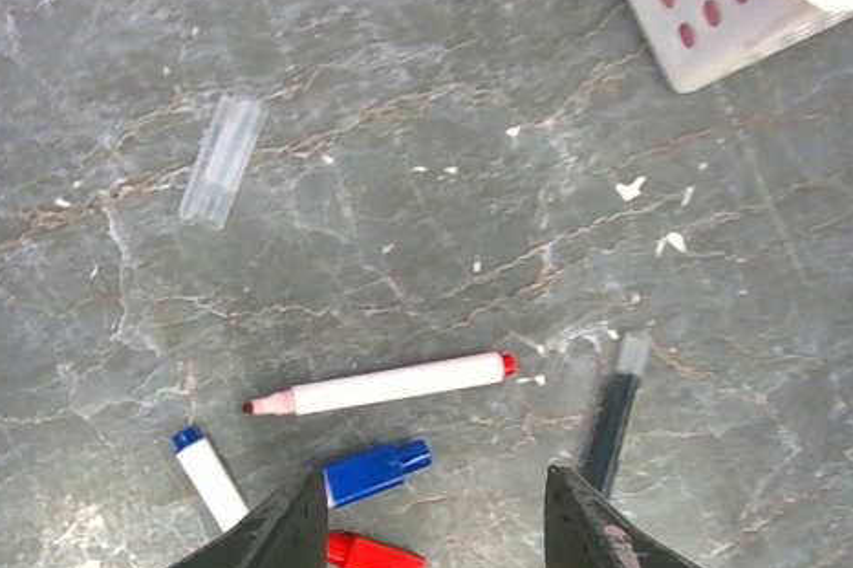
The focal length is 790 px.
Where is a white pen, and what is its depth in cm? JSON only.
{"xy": [478, 369], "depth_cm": 25.2}
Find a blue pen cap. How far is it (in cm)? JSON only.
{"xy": [370, 473], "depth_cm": 23.8}
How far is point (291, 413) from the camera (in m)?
0.244
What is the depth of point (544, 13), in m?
0.272
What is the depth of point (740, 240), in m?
0.288
